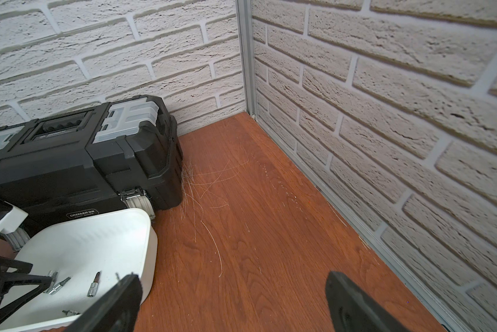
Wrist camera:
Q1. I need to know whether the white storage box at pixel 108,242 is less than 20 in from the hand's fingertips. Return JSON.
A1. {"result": true}

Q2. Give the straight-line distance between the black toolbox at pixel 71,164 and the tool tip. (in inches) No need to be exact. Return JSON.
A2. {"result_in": 14}

